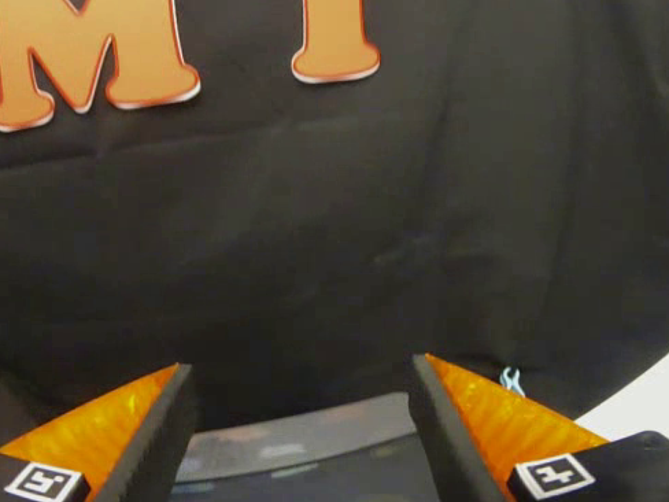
**Please tell me the depth of the surface at (503, 117) as seen from the camera. (Unit: cm)**
It's roughly 84.8 cm from the lens.

**Please tell me the depth of the surface at (100, 187) as seen from the camera. (Unit: cm)**
It's roughly 70.8 cm from the lens.

**Please tell me the depth of the surface at (646, 366) as seen from the camera. (Unit: cm)**
It's roughly 101.6 cm from the lens.

**Please tell me the depth of the surface at (351, 375) as seen from the camera. (Unit: cm)**
It's roughly 108.9 cm from the lens.

**Please tell me the depth of the surface at (546, 163) as seen from the camera. (Unit: cm)**
It's roughly 90.3 cm from the lens.

